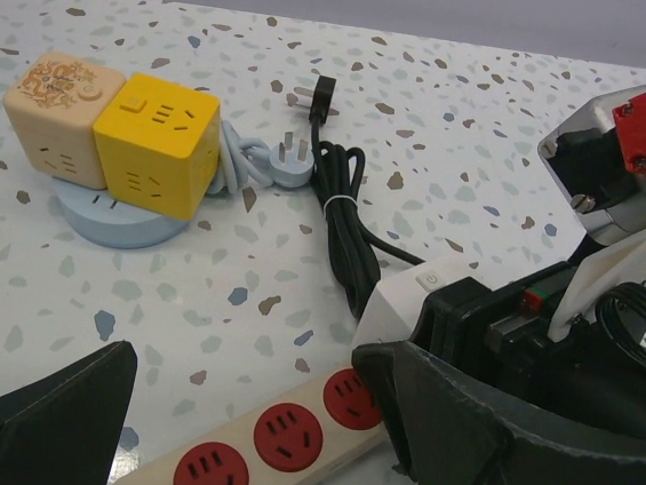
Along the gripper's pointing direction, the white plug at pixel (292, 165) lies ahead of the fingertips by 0.22 metres.
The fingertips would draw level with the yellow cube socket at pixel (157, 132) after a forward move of 0.15 metres.
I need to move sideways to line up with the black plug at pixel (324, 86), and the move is 0.04 metres to the right.
